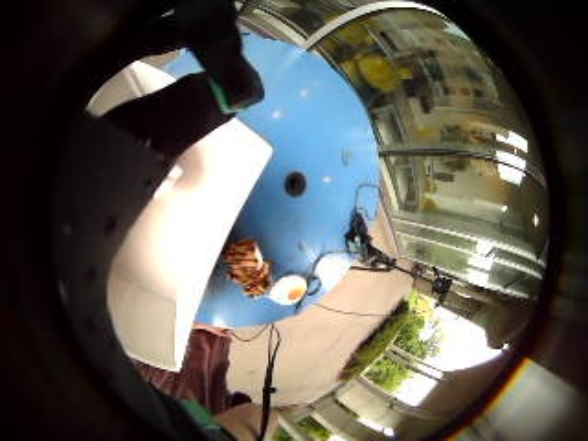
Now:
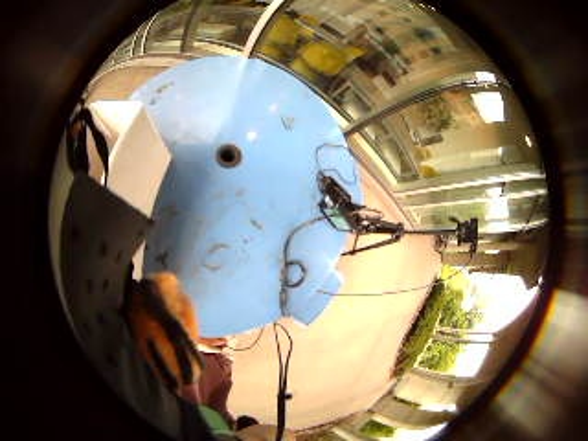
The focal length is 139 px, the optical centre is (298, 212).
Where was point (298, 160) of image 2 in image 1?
[343, 197]
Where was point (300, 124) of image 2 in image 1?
[354, 161]
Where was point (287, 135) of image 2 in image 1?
[342, 170]
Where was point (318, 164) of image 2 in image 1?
[355, 202]
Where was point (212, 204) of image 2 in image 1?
[271, 227]
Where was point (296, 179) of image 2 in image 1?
[338, 213]
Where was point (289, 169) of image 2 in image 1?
[335, 204]
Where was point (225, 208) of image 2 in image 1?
[281, 232]
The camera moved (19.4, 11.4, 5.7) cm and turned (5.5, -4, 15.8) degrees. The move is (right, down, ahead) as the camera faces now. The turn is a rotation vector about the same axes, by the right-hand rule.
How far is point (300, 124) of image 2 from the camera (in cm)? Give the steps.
Match in image 1: (354, 161)
Lens distortion: too large to triangulate
Estimated depth ≈ 45.8 cm
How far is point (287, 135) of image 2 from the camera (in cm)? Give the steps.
Match in image 1: (342, 170)
Lens distortion: too large to triangulate
Estimated depth ≈ 43.5 cm
